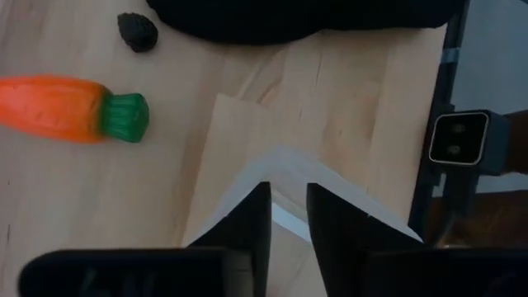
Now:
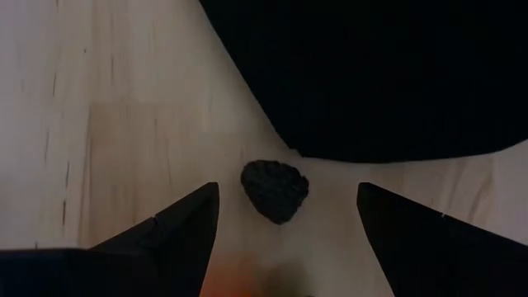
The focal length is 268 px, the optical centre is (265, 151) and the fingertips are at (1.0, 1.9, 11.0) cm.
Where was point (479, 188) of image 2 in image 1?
[272, 82]
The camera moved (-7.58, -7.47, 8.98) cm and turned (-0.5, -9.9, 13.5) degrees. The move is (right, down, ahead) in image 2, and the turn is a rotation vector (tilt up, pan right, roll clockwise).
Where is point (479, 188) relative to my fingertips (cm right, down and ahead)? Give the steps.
In image 1: (272, 82)
Lens distortion: small
Without the rotation = (272, 82) rotated by (0.5, 9.9, -13.5) degrees = (302, 73)
Shift in x = 302 - 479 = -177 px
Pixels from centre = 302 - 265 = 37 px
Depth = (focal length · move right - pixels from centre · move ahead) / shift = (268 · (-7.58) - 37 · 8.98) / (-177) = (-2031.44 - 332.26) / (-177) = -2363.7 / (-177) = 13.4 cm
Right of the camera ≈ 10.9 cm
Down from the camera ≈ 1.9 cm
From the fingertips = (right, down, depth) - fingertips = (10.9, 1.9, 13.4) - (1.0, 1.9, 11.0) = (9.9, 0.0, 2.4) cm
Between the fingers? no
